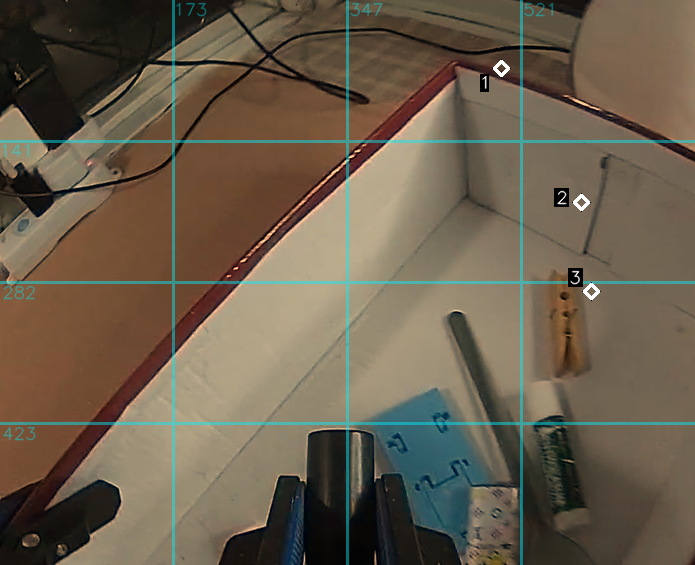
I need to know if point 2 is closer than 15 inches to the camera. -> Yes.
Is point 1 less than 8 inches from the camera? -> No.
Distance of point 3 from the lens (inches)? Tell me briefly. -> About 10 inches from the camera.
